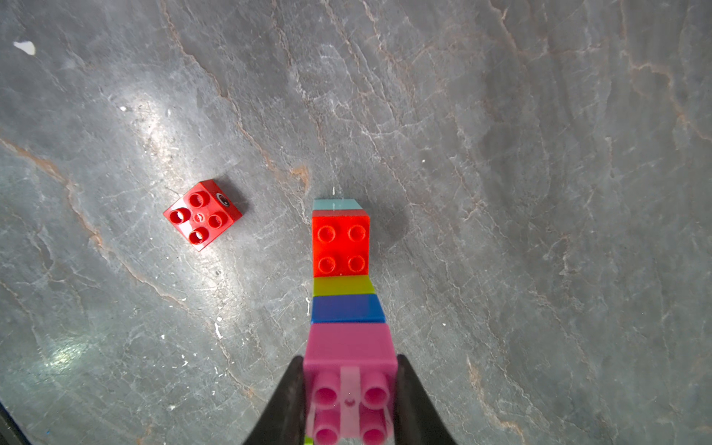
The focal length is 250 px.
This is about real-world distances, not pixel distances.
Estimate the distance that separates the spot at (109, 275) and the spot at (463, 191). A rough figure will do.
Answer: 0.27 m
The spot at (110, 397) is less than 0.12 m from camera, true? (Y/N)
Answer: N
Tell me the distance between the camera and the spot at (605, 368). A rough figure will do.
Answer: 0.26 m
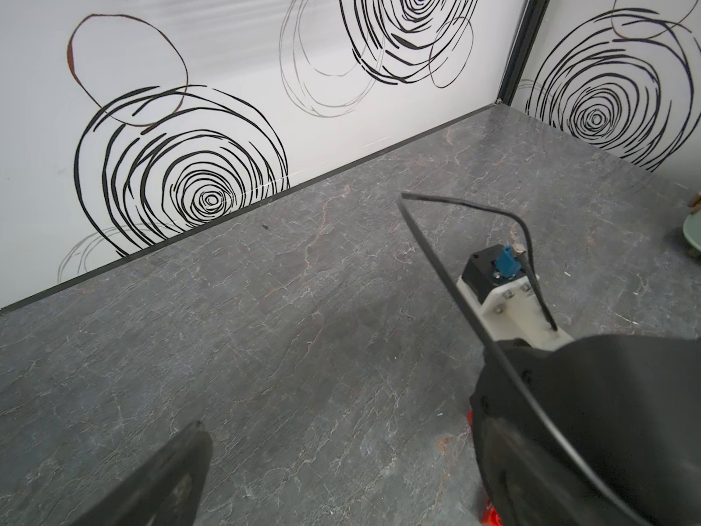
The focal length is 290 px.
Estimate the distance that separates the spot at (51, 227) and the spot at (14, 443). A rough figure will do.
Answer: 0.26 m
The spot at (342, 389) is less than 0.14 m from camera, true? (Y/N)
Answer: N
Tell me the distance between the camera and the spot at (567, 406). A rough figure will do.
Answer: 0.09 m
